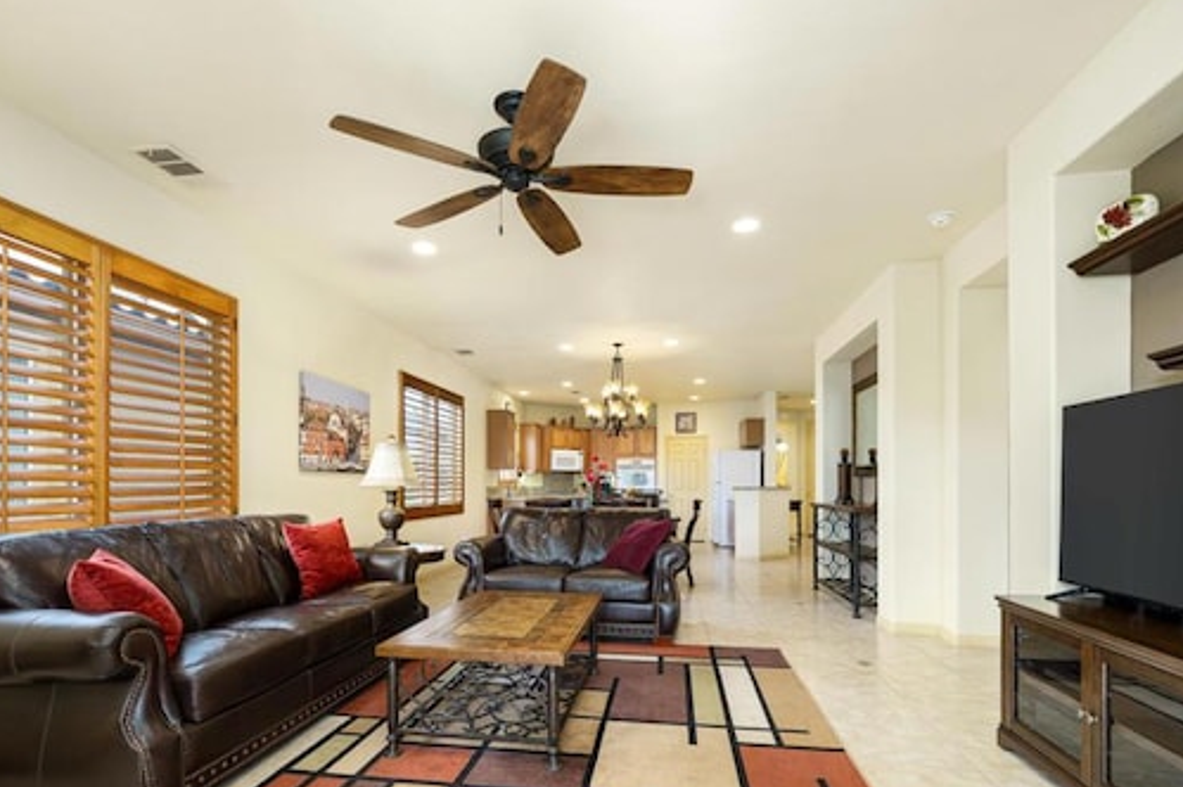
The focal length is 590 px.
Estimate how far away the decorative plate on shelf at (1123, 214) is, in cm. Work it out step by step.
Opposite edges: (1095, 230), (1158, 198)
True size ≈ 26.8 cm
Apparent size = √((1158 - 1095)² + (230 - 198)²) = 71 px
Distance from the camera = focal length · true size / apparent size = 590 · 26.8 / 71 = 222.7 cm
